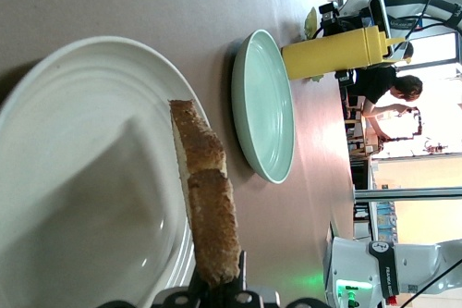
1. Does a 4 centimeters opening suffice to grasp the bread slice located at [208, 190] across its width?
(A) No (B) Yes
(B)
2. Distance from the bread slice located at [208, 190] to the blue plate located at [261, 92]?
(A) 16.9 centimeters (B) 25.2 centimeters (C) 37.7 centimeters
(C)
